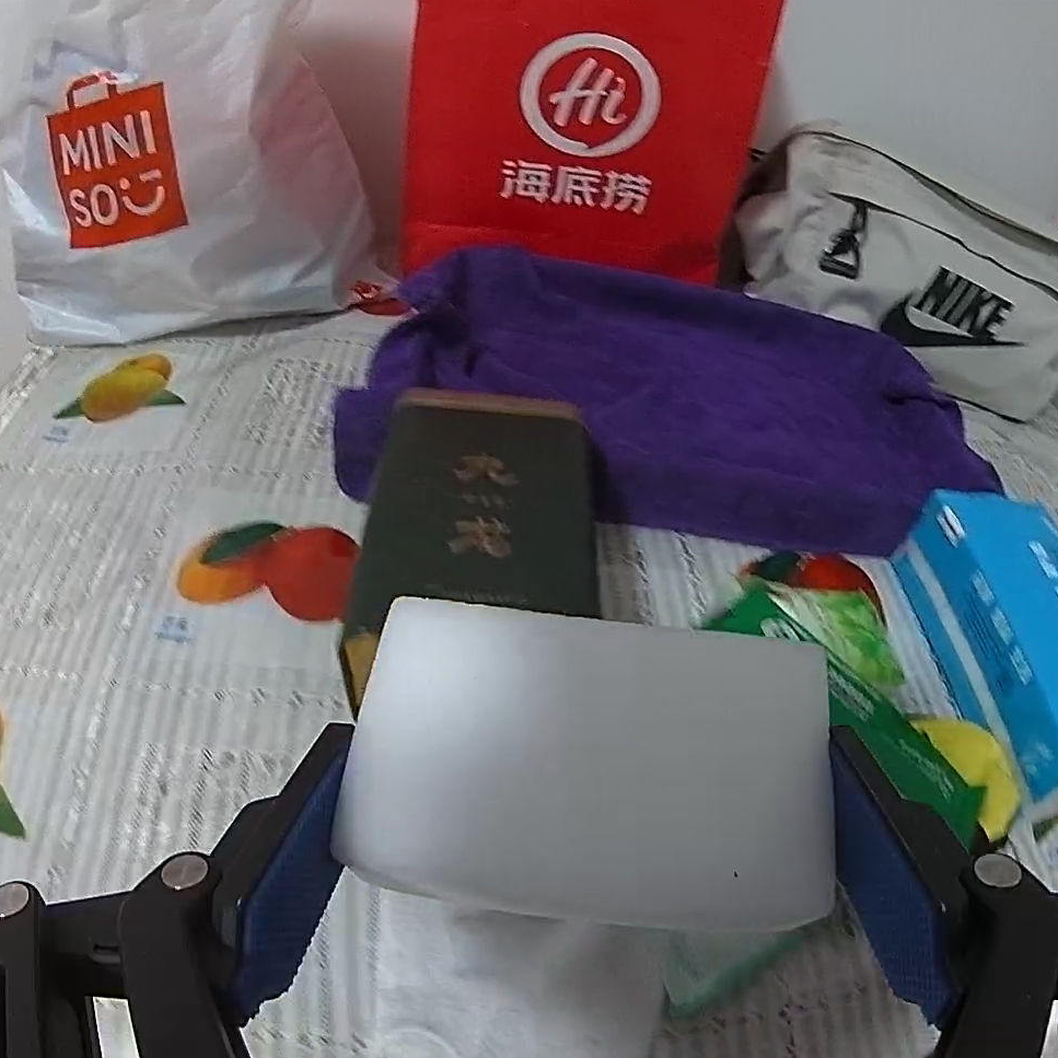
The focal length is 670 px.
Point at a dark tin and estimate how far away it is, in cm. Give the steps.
Position in the image: (481, 520)
Opposite edges: (360, 551), (595, 539)
Apparent size = sqrt((595 - 360)^2 + (551 - 539)^2) = 235 px
True size: about 7.7 cm
Distance from the camera = focal length * true size / apparent size = 670 * 7.7 / 235 = 22.0 cm
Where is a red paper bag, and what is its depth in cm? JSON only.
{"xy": [591, 115], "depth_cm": 35.8}
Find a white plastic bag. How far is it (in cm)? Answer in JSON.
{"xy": [164, 148], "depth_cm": 24.8}
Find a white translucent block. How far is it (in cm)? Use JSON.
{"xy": [585, 771], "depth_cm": 9.9}
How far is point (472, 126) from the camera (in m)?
0.360
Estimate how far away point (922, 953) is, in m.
0.063
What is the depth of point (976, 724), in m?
0.264
